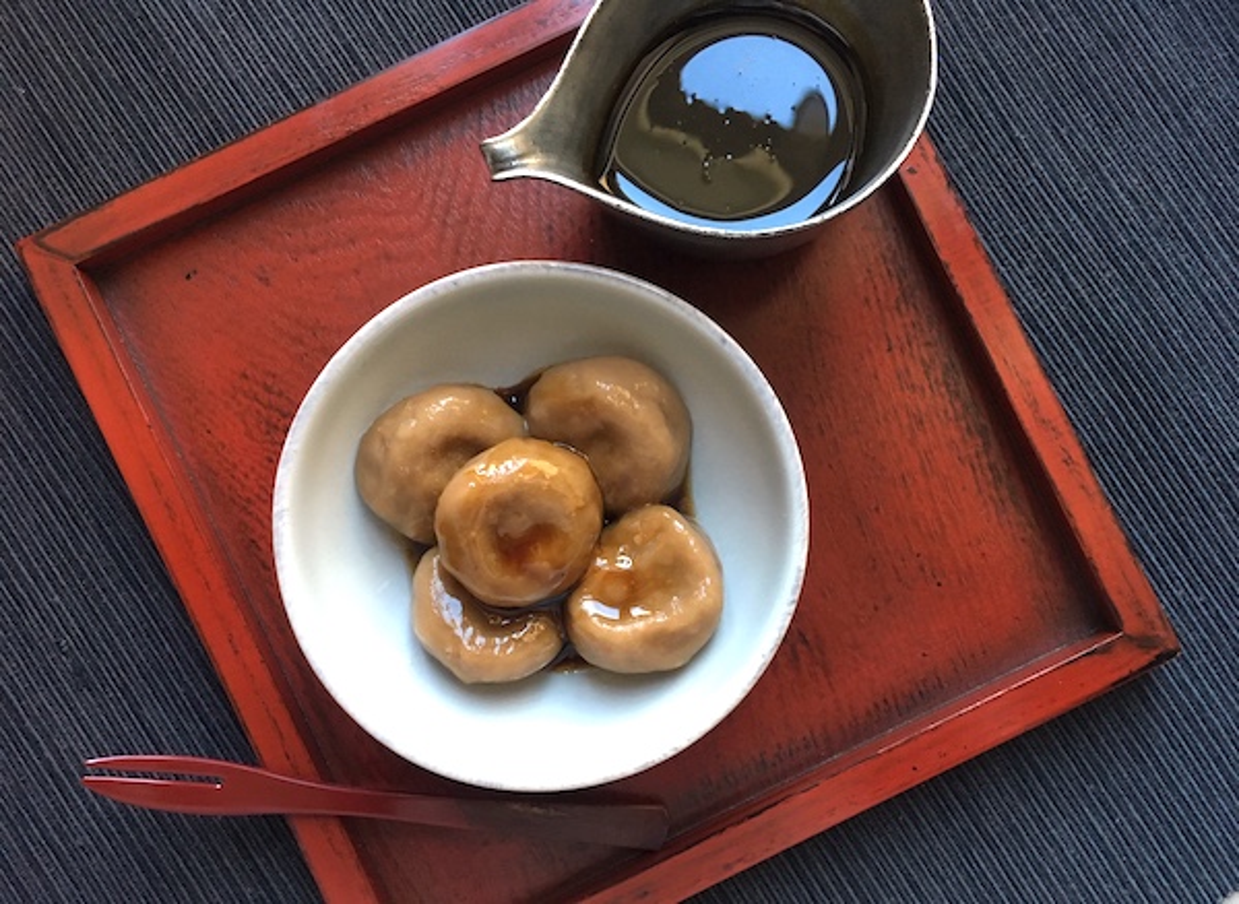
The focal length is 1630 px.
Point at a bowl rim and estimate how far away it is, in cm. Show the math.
Location: (546, 273)
Opposite edges: (286, 438), (806, 541)
Span in pixels = √((806 − 286)² + (541 − 438)²) = 530 px
True span ≈ 11.8 cm
Distance from the camera = focal length × true span ÷ span in pixels = 1630 × 11.8 ÷ 530 = 36.3 cm
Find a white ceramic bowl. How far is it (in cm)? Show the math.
Location: (376, 568)
Opposite edges: (360, 721), (719, 329)
Span in pixels = √((719 − 360)² + (721 − 329)²) = 532 px
True span ≈ 12.1 cm
Distance from the camera = focal length × true span ÷ span in pixels = 1630 × 12.1 ÷ 532 = 37.1 cm
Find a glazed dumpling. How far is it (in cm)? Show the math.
Location: (616, 426)
Opposite edges: (546, 370), (682, 479)
Span in pixels = √((682 − 546)² + (479 − 370)²) = 174 px
True span ≈ 4.0 cm
Distance from the camera = focal length × true span ÷ span in pixels = 1630 × 4.0 ÷ 174 = 37.5 cm
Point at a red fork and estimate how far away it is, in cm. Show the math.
Location: (360, 801)
Opposite edges: (83, 777), (665, 830)
Span in pixels = √((665 − 83)² + (830 − 777)²) = 584 px
True span ≈ 13.9 cm
Distance from the camera = focal length × true span ÷ span in pixels = 1630 × 13.9 ÷ 584 = 38.8 cm
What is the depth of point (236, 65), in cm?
44.4
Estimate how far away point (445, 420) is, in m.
0.368
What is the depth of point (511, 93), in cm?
39.8
